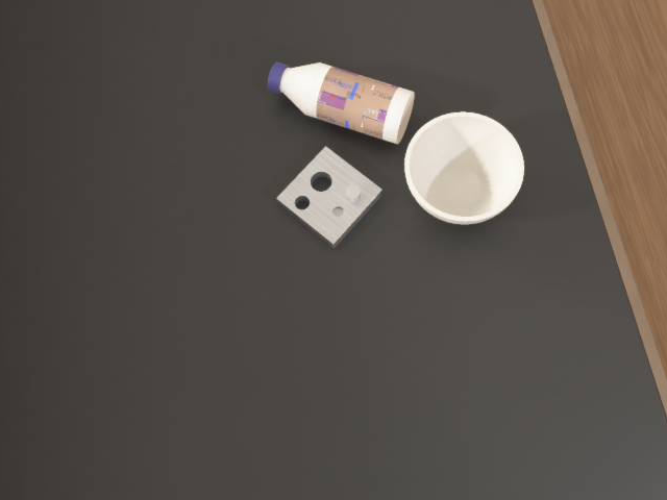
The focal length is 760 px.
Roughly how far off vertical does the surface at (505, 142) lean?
14 degrees
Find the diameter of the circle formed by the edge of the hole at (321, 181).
2 centimeters
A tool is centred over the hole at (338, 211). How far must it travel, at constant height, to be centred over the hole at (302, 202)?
4 centimeters
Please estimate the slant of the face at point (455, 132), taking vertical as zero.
27 degrees
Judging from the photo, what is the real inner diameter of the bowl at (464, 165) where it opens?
11 centimeters
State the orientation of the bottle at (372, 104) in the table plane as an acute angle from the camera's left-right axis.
21 degrees
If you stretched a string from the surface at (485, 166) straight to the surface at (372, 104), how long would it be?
13 centimeters
